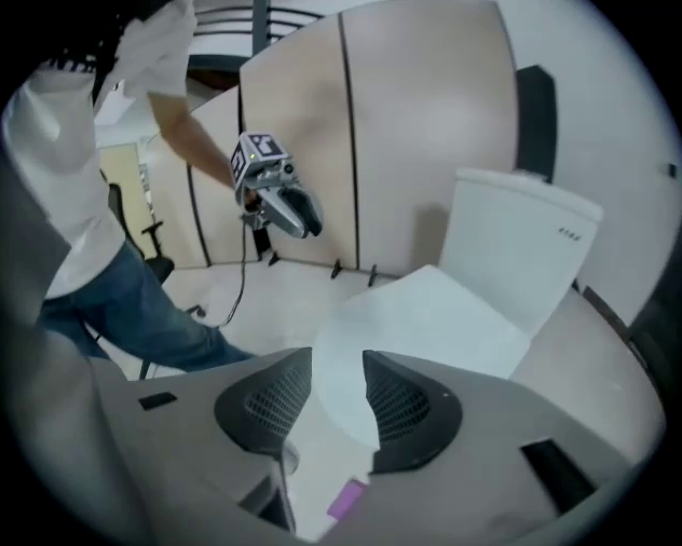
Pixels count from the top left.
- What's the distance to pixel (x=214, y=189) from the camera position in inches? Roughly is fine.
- 49 inches
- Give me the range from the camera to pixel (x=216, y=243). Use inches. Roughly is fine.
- 59 inches
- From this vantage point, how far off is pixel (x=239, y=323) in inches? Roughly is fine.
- 35 inches
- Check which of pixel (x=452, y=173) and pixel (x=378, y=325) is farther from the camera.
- pixel (x=452, y=173)
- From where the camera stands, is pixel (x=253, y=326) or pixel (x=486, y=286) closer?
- pixel (x=486, y=286)
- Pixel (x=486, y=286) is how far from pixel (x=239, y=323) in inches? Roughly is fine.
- 47 inches
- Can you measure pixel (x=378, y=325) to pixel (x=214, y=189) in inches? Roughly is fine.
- 73 inches
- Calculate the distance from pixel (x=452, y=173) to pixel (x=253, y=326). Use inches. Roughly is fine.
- 55 inches
